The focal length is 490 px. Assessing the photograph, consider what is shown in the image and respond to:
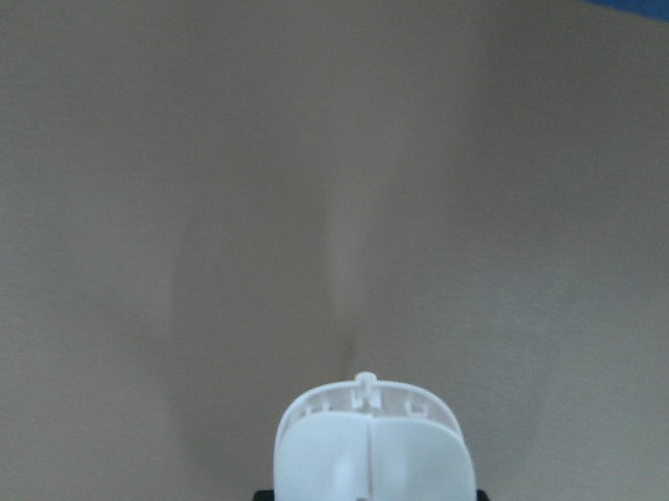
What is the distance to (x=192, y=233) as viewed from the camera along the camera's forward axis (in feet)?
0.576

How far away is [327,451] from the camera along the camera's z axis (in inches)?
5.26

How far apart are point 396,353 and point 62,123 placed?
153 mm

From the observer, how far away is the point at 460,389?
0.222 meters

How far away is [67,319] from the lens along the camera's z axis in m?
0.179

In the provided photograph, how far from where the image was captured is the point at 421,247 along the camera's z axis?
193 millimetres

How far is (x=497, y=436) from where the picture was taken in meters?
0.237

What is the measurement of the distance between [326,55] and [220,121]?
1.65 inches

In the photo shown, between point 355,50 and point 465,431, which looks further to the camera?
point 465,431

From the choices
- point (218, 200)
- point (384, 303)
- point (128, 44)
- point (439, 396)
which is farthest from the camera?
point (439, 396)

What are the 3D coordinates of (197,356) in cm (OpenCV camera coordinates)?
(-5.5, 4.2, 19.4)

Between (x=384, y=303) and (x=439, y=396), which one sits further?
(x=439, y=396)

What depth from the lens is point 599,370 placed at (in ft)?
0.758

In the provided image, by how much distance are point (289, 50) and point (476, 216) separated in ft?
0.307

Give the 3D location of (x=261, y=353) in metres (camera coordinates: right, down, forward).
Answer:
(-0.030, 0.041, 0.199)

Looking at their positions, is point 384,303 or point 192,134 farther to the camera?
point 384,303

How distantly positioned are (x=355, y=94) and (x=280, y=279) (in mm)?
74

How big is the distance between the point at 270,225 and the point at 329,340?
2.21 inches

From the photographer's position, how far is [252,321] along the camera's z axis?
19.3 cm

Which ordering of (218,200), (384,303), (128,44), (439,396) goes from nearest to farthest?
(128,44), (218,200), (384,303), (439,396)

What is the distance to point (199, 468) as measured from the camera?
0.706ft

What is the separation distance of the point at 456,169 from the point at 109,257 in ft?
0.431

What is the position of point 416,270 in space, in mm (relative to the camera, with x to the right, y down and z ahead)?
(33, 7, 196)
